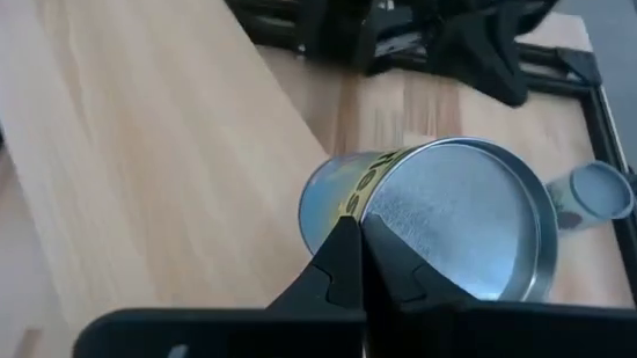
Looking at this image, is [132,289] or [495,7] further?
[495,7]

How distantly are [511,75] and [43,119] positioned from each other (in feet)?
1.141

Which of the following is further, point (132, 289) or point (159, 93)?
point (159, 93)

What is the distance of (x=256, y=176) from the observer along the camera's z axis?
271 mm

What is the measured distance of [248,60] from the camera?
31.3 centimetres

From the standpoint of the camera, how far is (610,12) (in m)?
2.052

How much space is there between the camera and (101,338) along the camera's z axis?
0.035 m

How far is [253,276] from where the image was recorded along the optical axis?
0.243 metres

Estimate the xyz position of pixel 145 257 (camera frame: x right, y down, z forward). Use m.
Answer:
(-0.110, 0.050, 0.239)

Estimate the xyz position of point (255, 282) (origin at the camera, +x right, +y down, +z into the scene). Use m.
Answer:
(-0.040, 0.066, 0.241)

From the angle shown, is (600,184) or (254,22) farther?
(254,22)

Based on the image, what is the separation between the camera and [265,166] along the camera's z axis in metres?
0.276

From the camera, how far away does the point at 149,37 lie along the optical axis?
0.310 metres

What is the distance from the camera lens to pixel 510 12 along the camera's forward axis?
288mm

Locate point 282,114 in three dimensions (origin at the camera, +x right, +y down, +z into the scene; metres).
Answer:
(-0.029, -0.051, 0.295)

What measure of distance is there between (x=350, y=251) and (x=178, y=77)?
26.7 cm

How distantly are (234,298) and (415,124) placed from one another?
13.65 inches

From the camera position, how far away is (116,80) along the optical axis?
28.9cm

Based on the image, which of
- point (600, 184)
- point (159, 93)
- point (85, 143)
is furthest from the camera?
point (600, 184)

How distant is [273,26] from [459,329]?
525 millimetres

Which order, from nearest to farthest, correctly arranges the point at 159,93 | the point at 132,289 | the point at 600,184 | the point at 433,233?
1. the point at 433,233
2. the point at 132,289
3. the point at 159,93
4. the point at 600,184

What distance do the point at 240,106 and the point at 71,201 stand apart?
134 millimetres

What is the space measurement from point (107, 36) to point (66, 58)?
1.41 inches
